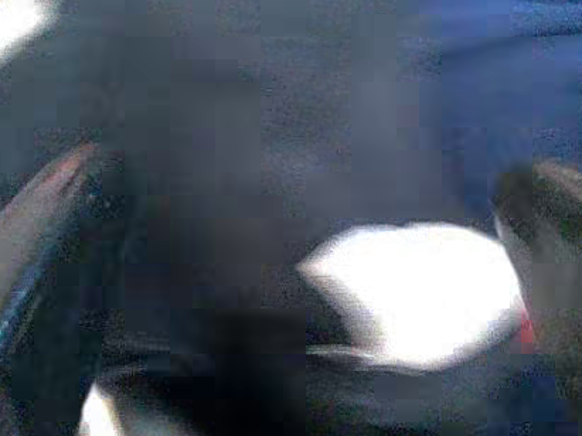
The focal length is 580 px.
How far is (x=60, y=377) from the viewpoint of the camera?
0.231 feet

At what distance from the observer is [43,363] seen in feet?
0.22

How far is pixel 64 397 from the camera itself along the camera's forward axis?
7.2 cm

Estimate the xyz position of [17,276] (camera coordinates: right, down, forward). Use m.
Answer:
(-0.031, 0.007, 0.063)

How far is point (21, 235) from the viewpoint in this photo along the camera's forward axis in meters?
0.07

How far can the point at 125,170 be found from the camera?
10.1cm

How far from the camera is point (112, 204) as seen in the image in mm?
89

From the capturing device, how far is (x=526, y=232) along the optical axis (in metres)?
0.10

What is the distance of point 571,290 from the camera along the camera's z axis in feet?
0.28

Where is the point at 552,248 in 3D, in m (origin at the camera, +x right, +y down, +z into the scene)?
(0.039, 0.004, 0.089)

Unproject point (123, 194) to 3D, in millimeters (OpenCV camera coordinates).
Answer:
(-28, -4, 95)

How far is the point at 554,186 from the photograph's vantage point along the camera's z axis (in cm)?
8.8
